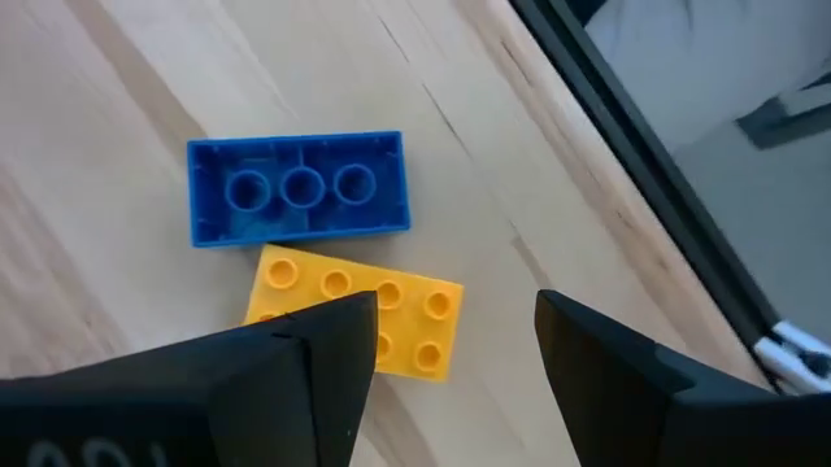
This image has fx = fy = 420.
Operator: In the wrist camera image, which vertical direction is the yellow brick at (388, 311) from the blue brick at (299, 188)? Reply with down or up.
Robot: down
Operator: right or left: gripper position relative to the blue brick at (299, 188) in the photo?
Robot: right
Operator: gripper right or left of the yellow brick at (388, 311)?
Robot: right
